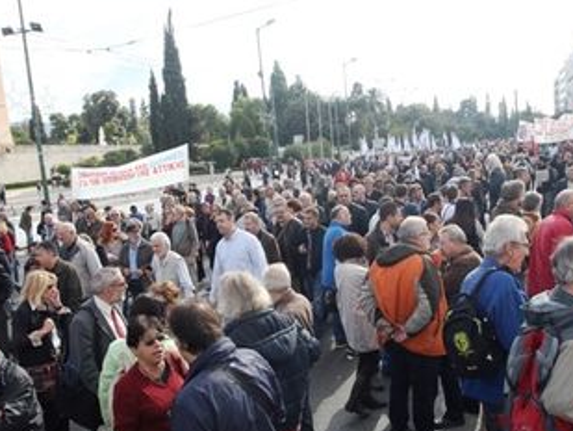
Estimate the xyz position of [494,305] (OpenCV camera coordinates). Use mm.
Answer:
(1295, 564, 3543)

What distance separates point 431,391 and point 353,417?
1.10 m

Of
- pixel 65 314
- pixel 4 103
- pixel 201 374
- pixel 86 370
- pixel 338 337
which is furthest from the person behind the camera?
pixel 4 103

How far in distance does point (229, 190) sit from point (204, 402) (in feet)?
51.9

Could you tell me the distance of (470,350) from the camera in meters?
3.59

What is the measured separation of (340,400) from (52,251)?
327 cm

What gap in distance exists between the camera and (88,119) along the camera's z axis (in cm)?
7760

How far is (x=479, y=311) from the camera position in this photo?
3588 millimetres

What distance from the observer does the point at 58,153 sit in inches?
2334

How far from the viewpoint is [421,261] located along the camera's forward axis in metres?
4.42

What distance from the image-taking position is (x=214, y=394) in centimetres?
237

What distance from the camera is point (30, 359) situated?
4.65 meters

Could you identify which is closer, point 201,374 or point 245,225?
point 201,374

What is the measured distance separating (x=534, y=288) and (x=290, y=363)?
8.86 feet

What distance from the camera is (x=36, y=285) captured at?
15.1 feet

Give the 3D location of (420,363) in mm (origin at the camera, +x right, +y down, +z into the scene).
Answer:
(1054, 1167, 4476)

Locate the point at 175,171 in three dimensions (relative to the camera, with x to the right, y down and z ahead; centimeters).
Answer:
(-261, -101, 1359)

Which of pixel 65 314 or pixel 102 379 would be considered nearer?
pixel 102 379

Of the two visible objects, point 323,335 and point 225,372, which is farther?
point 323,335

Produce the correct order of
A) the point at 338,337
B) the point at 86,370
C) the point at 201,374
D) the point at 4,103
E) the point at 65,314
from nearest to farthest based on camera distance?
the point at 201,374, the point at 86,370, the point at 65,314, the point at 338,337, the point at 4,103

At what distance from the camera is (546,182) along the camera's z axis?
1535cm

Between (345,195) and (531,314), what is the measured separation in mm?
7796

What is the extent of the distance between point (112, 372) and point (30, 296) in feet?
4.67
